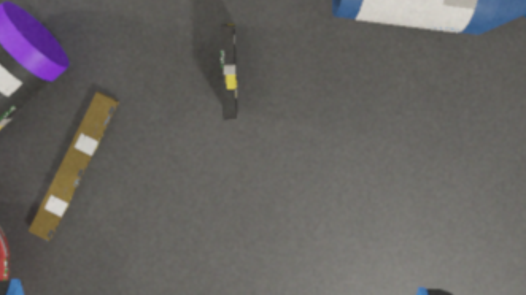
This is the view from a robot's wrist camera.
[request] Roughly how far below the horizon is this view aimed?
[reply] approximately 78°
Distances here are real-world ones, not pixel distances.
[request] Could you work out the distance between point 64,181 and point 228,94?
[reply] approximately 0.157 metres
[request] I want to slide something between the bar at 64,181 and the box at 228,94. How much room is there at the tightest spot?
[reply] approximately 0.084 metres
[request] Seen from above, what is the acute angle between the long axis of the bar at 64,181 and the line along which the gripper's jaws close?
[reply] approximately 64°
